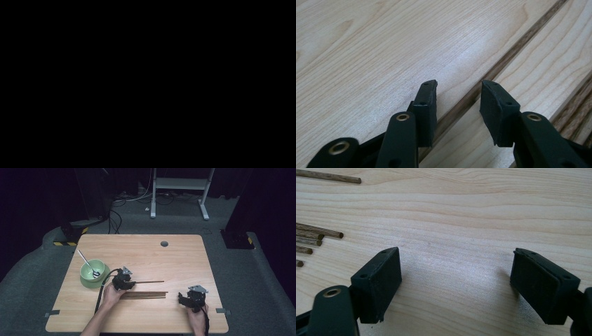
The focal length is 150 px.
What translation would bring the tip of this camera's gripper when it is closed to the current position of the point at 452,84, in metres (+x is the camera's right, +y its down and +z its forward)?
(-0.004, -0.006, 0.003)

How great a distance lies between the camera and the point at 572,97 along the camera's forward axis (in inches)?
4.36

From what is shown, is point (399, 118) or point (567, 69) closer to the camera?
point (399, 118)

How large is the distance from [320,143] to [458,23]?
0.462 feet

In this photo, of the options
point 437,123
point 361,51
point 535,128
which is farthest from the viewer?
point 361,51

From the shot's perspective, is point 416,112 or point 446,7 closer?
point 416,112

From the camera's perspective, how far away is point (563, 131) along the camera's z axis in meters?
0.101

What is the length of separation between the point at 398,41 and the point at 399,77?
3.4 cm

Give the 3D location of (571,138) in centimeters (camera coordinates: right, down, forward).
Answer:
(8.4, 3.6, 9.9)

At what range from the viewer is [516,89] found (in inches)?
4.49

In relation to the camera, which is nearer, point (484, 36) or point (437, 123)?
point (437, 123)

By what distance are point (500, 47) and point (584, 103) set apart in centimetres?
7.2

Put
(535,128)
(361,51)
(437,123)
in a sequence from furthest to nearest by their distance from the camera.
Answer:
(361,51)
(437,123)
(535,128)

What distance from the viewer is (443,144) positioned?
0.101 m

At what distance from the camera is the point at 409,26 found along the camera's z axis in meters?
0.136

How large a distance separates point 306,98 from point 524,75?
16.7cm

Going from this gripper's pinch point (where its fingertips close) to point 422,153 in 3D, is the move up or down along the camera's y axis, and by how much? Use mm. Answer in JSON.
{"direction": "down", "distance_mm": 39}

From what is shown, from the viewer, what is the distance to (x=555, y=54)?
124 millimetres

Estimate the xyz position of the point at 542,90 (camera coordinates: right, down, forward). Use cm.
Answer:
(7.5, 0.5, 11.4)

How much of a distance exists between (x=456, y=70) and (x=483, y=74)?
2.1 centimetres

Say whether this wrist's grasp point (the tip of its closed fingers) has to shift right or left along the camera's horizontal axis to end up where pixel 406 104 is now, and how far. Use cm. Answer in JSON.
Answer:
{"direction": "left", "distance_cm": 3.8}

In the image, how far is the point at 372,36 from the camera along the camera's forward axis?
0.432 ft

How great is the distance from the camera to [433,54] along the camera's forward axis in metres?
0.125

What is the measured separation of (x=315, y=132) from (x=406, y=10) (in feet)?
0.400

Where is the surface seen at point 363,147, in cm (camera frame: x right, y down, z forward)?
(-3.3, 2.6, 6.2)

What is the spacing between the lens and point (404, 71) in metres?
0.120

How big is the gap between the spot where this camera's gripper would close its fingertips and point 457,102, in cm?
0.7
